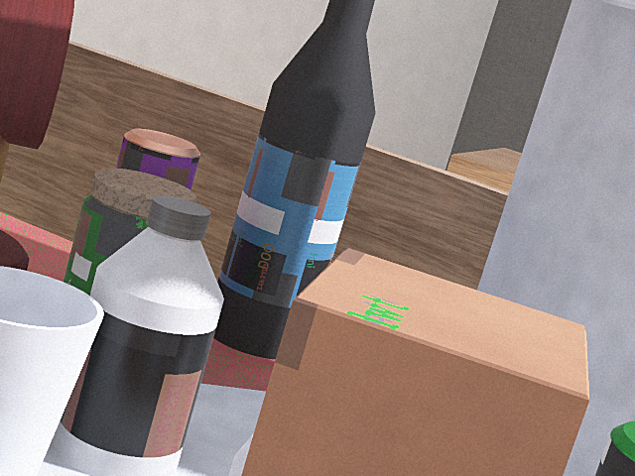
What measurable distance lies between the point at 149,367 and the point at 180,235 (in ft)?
0.216

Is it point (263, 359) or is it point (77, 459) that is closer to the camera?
point (77, 459)

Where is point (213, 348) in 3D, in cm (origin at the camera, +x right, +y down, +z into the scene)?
(-7.3, 7.8, 85.9)

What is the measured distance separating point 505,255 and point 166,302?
291 mm

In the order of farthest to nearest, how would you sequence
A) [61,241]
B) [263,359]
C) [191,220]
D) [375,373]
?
[61,241] → [263,359] → [191,220] → [375,373]

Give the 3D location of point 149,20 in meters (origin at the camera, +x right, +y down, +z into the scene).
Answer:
(-0.510, -0.661, 3.702)

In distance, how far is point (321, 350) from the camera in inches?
11.38

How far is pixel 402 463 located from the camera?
0.290 m

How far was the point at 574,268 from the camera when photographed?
2.402 ft

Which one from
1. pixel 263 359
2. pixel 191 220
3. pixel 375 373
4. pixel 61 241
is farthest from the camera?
pixel 61 241

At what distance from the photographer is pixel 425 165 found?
1.055 meters

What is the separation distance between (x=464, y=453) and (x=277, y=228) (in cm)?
56.9

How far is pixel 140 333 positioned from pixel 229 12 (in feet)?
10.997

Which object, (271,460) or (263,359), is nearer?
(271,460)

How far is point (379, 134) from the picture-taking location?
435.8 cm

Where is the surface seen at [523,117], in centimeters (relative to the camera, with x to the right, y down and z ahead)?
(72.6, -42.5, 430.3)

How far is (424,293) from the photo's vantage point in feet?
1.077

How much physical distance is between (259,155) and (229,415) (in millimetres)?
206

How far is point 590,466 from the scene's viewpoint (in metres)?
0.689

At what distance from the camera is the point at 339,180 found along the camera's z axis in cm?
85.0

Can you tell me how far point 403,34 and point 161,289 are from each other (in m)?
3.767

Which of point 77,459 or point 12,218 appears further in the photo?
point 12,218

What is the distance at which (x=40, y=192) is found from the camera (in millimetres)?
1198
